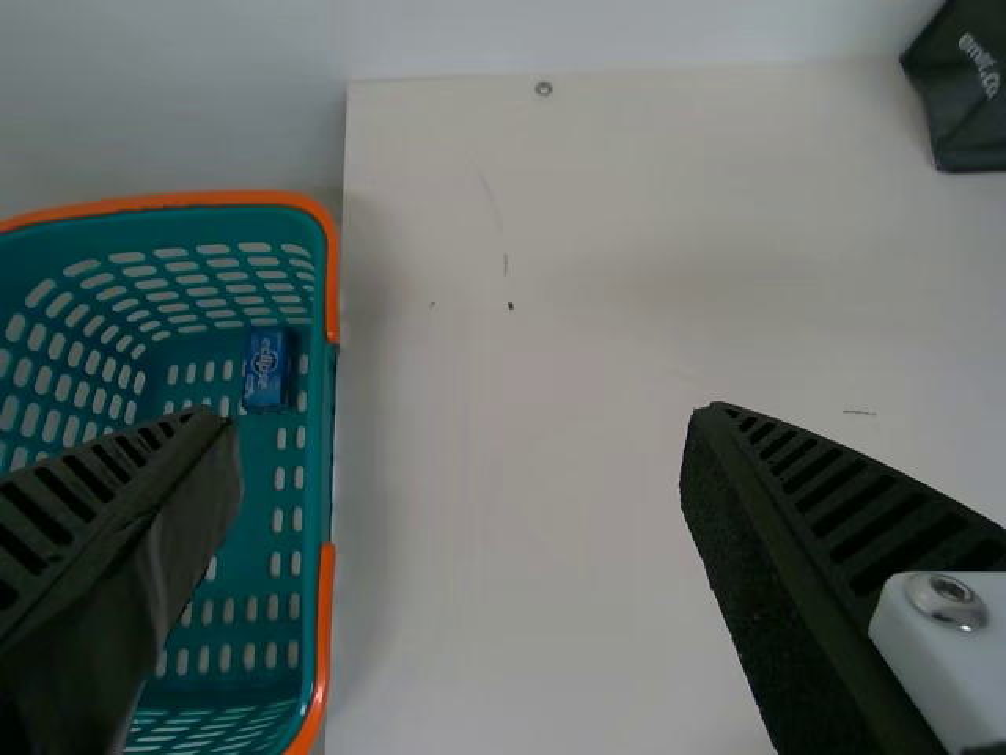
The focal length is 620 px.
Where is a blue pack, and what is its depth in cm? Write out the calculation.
Pixel: (268, 354)
Edge pixels: (263, 410), (269, 329)
Apparent span = √((269 - 263)² + (410 - 329)²) = 81 px
Actual span ≈ 7.8 cm
Depth = focal length × actual span / apparent span = 620 × 7.8 / 81 = 59.7 cm
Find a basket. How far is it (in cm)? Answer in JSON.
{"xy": [134, 298], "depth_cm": 51.8}
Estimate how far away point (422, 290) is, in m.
0.461
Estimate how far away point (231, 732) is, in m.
0.407
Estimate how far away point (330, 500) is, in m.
0.393
